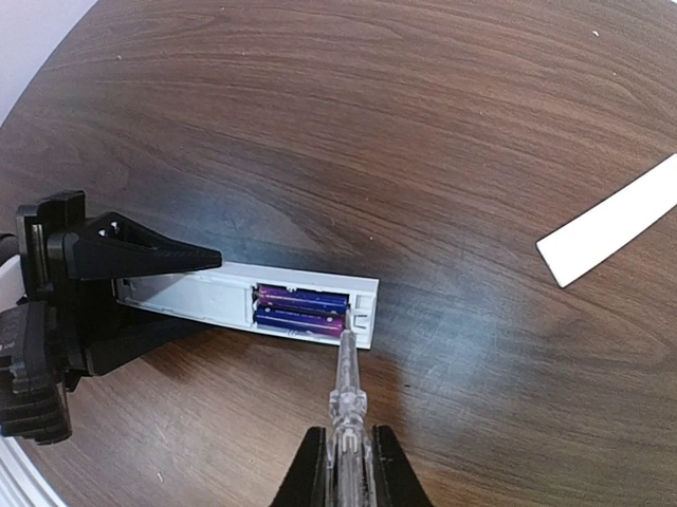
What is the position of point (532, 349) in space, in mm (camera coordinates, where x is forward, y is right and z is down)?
(167, 100, 52)

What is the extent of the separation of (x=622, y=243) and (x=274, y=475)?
0.242 meters

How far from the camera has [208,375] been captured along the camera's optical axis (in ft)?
0.633

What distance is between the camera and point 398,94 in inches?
9.13

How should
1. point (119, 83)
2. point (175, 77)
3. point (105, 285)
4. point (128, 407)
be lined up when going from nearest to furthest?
point (105, 285) → point (128, 407) → point (175, 77) → point (119, 83)

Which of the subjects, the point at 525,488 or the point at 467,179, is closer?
the point at 525,488

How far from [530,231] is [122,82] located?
0.406 metres

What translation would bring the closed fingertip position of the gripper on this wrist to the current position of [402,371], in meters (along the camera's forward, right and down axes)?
(0.084, 0.029, 0.007)

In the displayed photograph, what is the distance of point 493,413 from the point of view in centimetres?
16.1

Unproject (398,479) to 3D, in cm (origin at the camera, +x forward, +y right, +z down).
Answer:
(6.5, 1.1, 4.8)

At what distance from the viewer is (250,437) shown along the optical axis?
178mm

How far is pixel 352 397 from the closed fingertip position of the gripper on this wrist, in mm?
15

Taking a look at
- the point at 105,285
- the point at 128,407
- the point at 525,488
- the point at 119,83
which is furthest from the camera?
the point at 119,83

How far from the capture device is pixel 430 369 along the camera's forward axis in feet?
0.571

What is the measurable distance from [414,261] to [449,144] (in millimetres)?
80

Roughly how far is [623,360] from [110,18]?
71.0cm

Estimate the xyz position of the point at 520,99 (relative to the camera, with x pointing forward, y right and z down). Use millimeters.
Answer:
(215, 124, -106)

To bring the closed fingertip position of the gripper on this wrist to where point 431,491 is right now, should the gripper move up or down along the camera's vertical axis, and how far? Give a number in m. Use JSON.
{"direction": "down", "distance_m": 0.070}

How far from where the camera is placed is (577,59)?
8.65 inches

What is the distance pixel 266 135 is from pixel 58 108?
0.339m

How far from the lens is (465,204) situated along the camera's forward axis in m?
0.198

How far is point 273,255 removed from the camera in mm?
209

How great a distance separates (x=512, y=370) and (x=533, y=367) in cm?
1.2

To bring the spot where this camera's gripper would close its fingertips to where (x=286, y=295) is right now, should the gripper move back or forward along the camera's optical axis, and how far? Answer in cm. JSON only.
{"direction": "forward", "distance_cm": 7.2}

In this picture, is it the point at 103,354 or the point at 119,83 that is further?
the point at 119,83

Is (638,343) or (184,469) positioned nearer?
(638,343)

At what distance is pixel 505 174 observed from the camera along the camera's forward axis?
0.200 m
